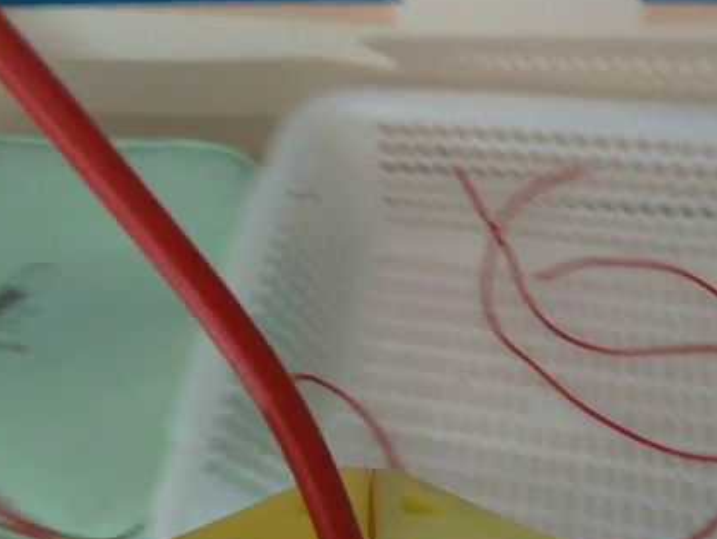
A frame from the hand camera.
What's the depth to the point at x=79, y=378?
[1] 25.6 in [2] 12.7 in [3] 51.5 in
[2] 12.7 in
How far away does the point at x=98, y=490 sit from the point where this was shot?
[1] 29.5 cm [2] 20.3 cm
[1] 29.5 cm
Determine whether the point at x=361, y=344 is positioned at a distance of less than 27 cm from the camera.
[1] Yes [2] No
[2] No
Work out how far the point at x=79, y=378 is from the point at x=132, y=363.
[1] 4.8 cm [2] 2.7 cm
[2] 2.7 cm
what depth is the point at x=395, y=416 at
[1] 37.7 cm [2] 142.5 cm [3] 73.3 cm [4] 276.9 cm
[1] 37.7 cm
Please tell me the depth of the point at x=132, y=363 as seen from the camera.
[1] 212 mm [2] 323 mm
[2] 323 mm
